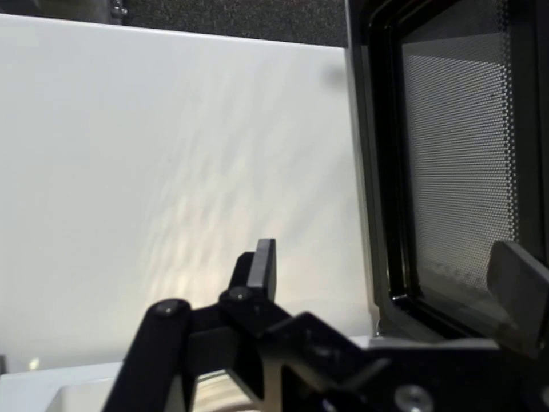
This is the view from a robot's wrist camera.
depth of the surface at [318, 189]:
15.8 inches
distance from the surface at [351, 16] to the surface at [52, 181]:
11.9 inches
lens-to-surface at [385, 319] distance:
15.2 inches
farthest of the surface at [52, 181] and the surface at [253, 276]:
the surface at [52, 181]
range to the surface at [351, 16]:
14.0 inches
